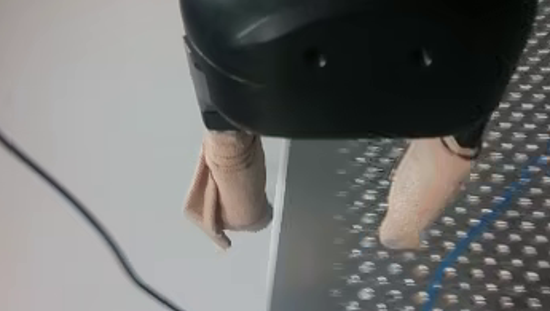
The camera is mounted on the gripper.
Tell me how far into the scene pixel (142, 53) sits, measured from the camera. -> 47.8 centimeters.
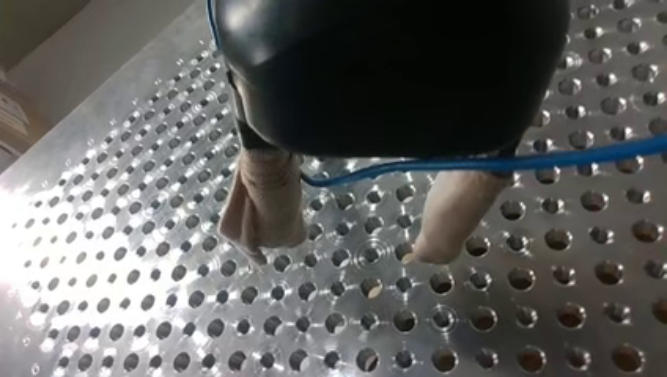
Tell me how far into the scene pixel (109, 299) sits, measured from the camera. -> 24.3 centimeters.
